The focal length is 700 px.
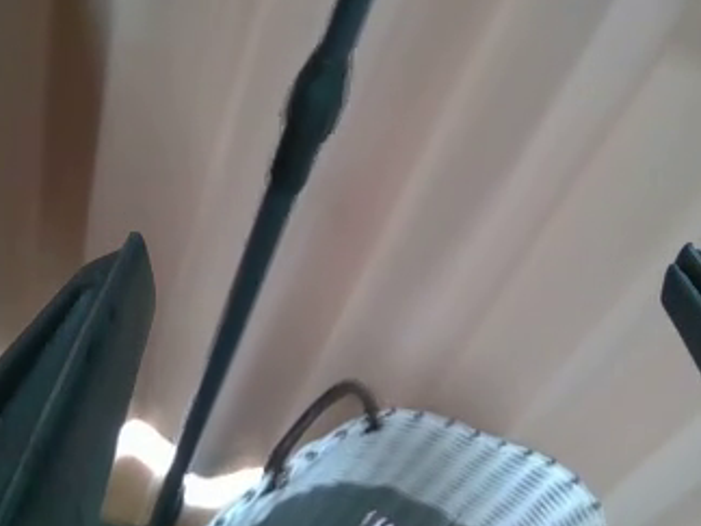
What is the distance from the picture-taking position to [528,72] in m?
0.538

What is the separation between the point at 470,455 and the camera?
0.717 metres

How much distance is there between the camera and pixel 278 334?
76.5cm

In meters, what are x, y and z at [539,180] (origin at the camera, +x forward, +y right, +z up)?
(0.601, 0.163, 0.070)

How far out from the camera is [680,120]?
21.73 inches

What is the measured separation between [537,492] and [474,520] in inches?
3.62

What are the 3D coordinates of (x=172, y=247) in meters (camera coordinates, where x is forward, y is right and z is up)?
(0.728, -0.182, 0.015)

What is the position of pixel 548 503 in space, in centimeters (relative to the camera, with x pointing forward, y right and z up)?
(71.6, 20.8, -25.1)

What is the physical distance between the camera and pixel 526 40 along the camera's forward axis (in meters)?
0.521

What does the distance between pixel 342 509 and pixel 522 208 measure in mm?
398

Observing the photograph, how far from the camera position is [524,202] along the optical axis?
619 millimetres

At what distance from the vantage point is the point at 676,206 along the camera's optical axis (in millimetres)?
606

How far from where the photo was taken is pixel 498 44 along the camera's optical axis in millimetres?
526

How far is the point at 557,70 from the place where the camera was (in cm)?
53.5
